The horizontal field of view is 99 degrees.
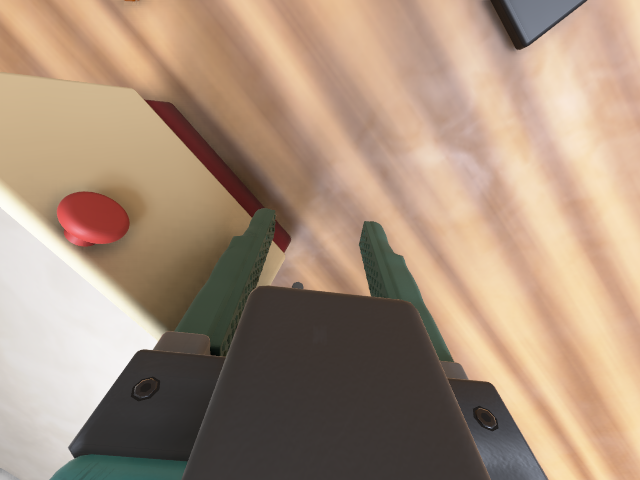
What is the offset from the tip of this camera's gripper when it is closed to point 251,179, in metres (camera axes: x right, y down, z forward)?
(-0.058, -0.044, 0.067)

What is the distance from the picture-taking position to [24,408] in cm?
179.6

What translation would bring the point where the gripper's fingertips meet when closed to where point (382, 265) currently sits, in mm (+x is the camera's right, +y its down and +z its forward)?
(29, 19, -45)

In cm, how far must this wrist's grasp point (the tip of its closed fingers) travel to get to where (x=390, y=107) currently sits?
10.8

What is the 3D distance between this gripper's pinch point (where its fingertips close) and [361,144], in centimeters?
8.6

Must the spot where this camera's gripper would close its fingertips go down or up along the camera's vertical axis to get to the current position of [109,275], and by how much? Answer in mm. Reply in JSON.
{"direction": "down", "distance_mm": 20}

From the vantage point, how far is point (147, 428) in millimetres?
47

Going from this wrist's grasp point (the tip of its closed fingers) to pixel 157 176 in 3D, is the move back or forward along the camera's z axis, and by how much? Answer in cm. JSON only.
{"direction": "back", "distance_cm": 2.3}

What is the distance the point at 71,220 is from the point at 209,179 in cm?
10.2

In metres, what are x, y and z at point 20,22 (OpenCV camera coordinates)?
(-0.228, -0.166, 0.210)

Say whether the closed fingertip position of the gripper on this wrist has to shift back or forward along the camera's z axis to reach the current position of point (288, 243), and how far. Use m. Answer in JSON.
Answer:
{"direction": "forward", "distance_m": 0.071}

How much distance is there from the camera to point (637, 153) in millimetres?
193

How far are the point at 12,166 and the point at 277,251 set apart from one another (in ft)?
0.43

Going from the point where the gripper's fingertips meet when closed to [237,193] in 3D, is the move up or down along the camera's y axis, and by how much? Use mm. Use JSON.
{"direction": "up", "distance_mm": 29}

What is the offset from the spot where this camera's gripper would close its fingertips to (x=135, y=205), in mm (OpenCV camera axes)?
(-82, -8, -45)

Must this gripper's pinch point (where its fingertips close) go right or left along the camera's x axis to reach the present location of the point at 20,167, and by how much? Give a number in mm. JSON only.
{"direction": "left", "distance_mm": 103}

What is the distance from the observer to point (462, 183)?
21.5cm

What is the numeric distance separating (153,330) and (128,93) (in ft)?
0.48

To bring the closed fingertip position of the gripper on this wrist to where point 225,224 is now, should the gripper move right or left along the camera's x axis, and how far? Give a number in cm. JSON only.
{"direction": "left", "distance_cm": 5.7}

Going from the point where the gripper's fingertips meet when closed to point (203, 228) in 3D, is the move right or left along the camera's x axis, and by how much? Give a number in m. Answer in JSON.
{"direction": "left", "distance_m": 0.063}
